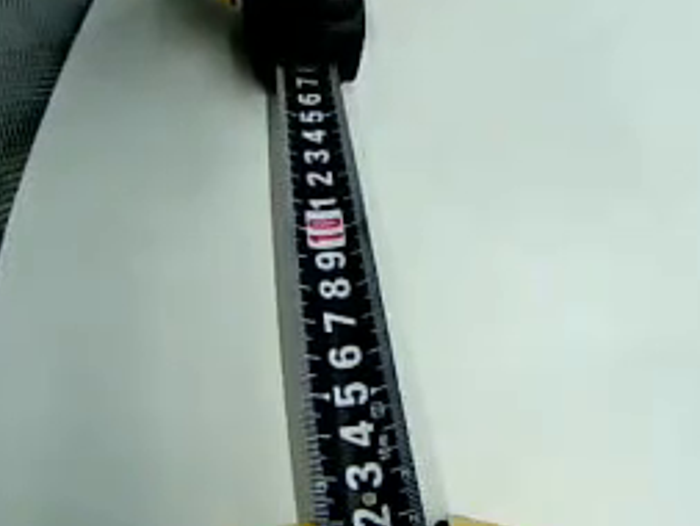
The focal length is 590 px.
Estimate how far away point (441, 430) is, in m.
0.142
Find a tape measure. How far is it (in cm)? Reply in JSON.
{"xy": [347, 413], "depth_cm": 13.1}
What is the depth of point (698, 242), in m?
0.173
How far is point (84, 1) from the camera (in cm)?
29.7
